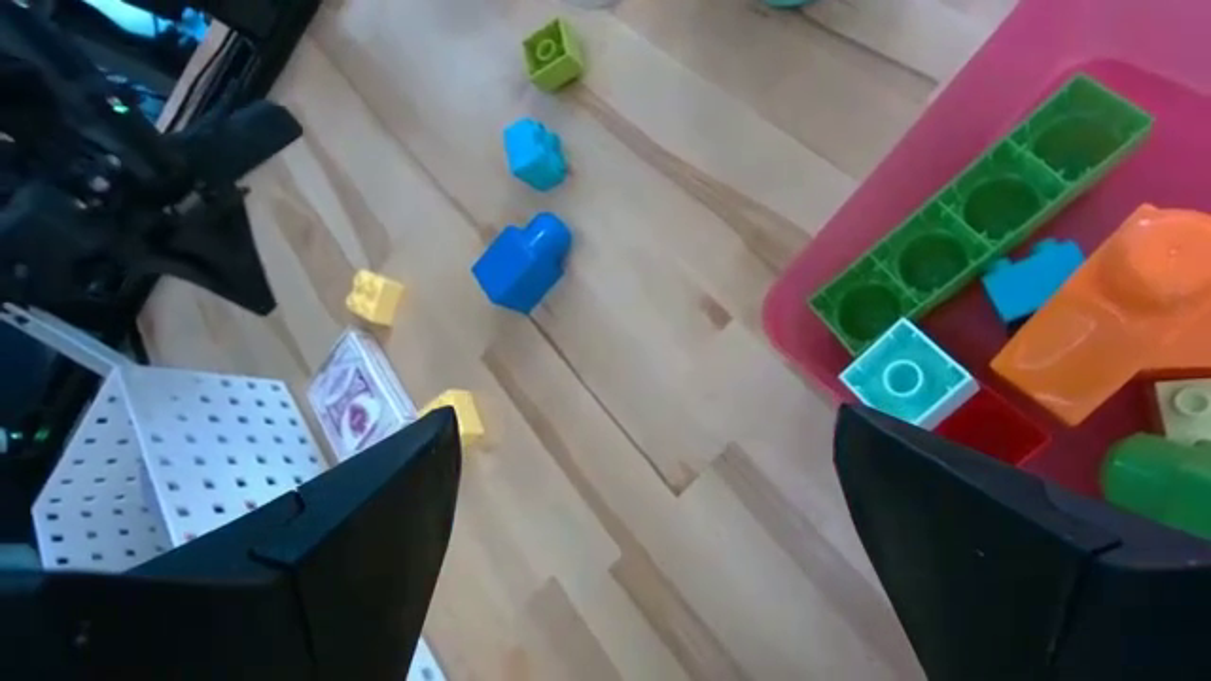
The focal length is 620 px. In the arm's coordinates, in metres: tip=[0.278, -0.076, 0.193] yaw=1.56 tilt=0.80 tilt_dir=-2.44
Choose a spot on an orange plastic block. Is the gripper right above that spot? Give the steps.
Orange plastic block: at (1132, 299)
Where the gripper would land: (878, 457)
Error right in the image ≈ 0.084 m
Error up in the image ≈ 0.042 m
Image right, in the arm's axes = (cos(yaw), sin(yaw)) = (cos(1.56), sin(1.56)) = (0.011, 1.000)
Image up, in the arm's axes = (-sin(yaw), cos(yaw)) = (-1.000, 0.011)
Move = error right × image right + error up × image up = 0.084 × (0.011, 1.000) + 0.042 × (-1.000, 0.011) = (-0.041, 0.084) m
New position = tip + move = (0.278, -0.076) + (-0.041, 0.084) = (0.237, 0.008) m
Distance to move = √((-0.041)² + 0.084²) = 0.093 m
Lined up (within 0.02 m)? 0.093 ≥ 0.02, so no
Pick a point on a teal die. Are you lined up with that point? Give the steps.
Teal die: at (905, 379)
Where the gripper would land: (878, 457)
Error right in the image ≈ 0.021 m
Error up in the image ≈ 0.026 m
Image right, in the arm's axes = (cos(yaw), sin(yaw)) = (cos(1.56), sin(1.56)) = (0.011, 1.000)
Image up, in the arm's axes = (-sin(yaw), cos(yaw)) = (-1.000, 0.011)
Move = error right × image right + error up × image up = 0.021 × (0.011, 1.000) + 0.026 × (-1.000, 0.011) = (-0.026, 0.021) m
New position = tip + move = (0.278, -0.076) + (-0.026, 0.021) = (0.252, -0.055) m
Distance to move = √((-0.026)² + 0.021²) = 0.033 m
Lined up (within 0.02 m)? 0.033 ≥ 0.02, so no
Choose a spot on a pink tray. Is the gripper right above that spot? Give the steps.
Pink tray: at (1132, 40)
Where the gripper would land: (878, 457)
Error right in the image ≈ 0.109 m
Error up in the image ≈ 0.165 m
Image right, in the arm's axes = (cos(yaw), sin(yaw)) = (cos(1.56), sin(1.56)) = (0.011, 1.000)
Image up, in the arm's axes = (-sin(yaw), cos(yaw)) = (-1.000, 0.011)
Move = error right × image right + error up × image up = 0.109 × (0.011, 1.000) + 0.165 × (-1.000, 0.011) = (-0.164, 0.111) m
New position = tip + move = (0.278, -0.076) + (-0.164, 0.111) = (0.114, 0.035) m
Distance to move = √((-0.164)² + 0.111²) = 0.198 m
Lined up (within 0.02 m)? 0.198 ≥ 0.02, so no
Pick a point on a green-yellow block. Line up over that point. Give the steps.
Green-yellow block: at (553, 46)
Where the gripper would land: (878, 457)
Error right in the image ≈ -0.163 m
Error up in the image ≈ 0.255 m
Image right, in the arm's axes = (cos(yaw), sin(yaw)) = (cos(1.56), sin(1.56)) = (0.011, 1.000)
Image up, in the arm's axes = (-sin(yaw), cos(yaw)) = (-1.000, 0.011)
Move = error right × image right + error up × image up = -0.163 × (0.011, 1.000) + 0.255 × (-1.000, 0.011) = (-0.257, -0.160) m
New position = tip + move = (0.278, -0.076) + (-0.257, -0.160) = (0.021, -0.236) m
Distance to move = √((-0.257)² + (-0.160)²) = 0.303 m
Lined up already (within 0.02 m)? 0.303 ≥ 0.02, so no
